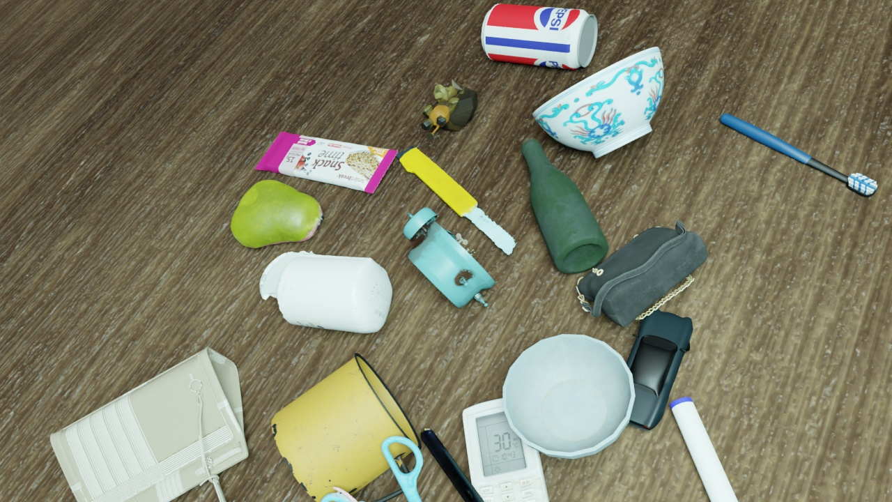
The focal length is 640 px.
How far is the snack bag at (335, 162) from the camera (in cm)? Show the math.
Opposite edges: (265, 152), (386, 172)
Real size ≈ 15.8 cm
Size in pixels = √((386 - 265)² + (172 - 152)²) = 123 px
Distance from the camera = focal length × real size / size in pixels = 640 × 15.8 / 123 = 82.2 cm
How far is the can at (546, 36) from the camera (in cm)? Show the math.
Opposite edges: (481, 29), (597, 41)
Real size ≈ 14.7 cm
Size in pixels = √((597 - 481)² + (41 - 29)²) = 117 px
Distance from the camera = focal length × real size / size in pixels = 640 × 14.7 / 117 = 80.4 cm
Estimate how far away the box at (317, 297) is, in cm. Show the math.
Opposite edges: (259, 285), (392, 298)
Real size ≈ 14.1 cm
Size in pixels = √((392 - 259)² + (298 - 285)²) = 134 px
Distance from the camera = focal length × real size / size in pixels = 640 × 14.1 / 134 = 67.3 cm
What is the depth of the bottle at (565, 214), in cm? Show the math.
Opposite edges: (524, 140), (589, 269)
Real size ≈ 15.1 cm
Size in pixels = √((589 - 524)² + (269 - 140)²) = 144 px
Distance from the camera = focal length × real size / size in pixels = 640 × 15.1 / 144 = 67.1 cm
